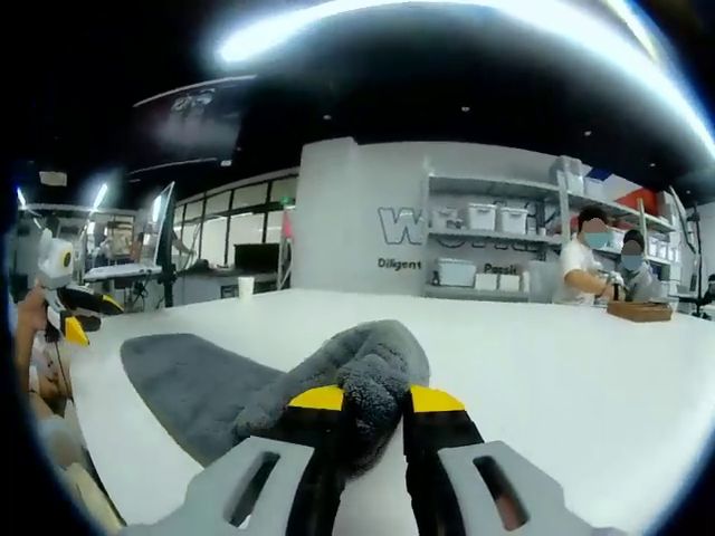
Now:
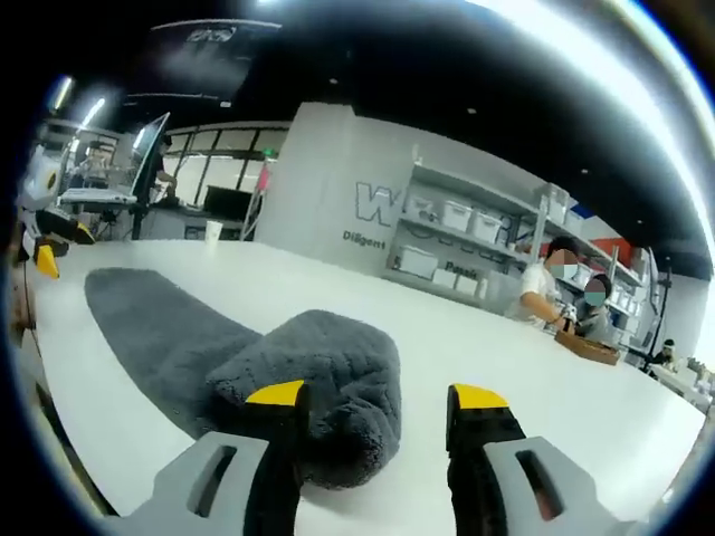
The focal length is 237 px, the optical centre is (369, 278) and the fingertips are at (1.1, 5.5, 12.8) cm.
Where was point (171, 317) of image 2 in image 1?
[209, 373]
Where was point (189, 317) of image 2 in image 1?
[227, 371]
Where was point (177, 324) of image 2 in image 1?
[215, 378]
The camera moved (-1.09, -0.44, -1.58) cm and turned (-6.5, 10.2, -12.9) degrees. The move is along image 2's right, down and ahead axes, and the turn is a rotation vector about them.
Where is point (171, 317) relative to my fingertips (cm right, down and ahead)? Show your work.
Same point in image 1: (209, 373)
Lens distortion: too large to triangulate
Depth ≈ 20.9 cm
Right of the camera ≈ -24.1 cm
Down from the camera ≈ 4.7 cm
Offset = (right, down, depth) − fingertips = (-24.1, 4.7, 20.9) − (1.1, 5.5, 12.8) = (-25.2, -0.8, 8.1) cm
Would closing now pinch that exact spot? no
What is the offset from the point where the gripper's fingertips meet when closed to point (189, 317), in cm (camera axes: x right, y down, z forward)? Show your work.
Same point in image 1: (227, 371)
Lens distortion: too large to triangulate
Depth ≈ 23.1 cm
Right of the camera ≈ -22.7 cm
Down from the camera ≈ 4.9 cm
Offset = (right, down, depth) − fingertips = (-22.7, 4.9, 23.1) − (1.1, 5.5, 12.8) = (-23.8, -0.6, 10.3) cm
Would closing now pinch that exact spot? no
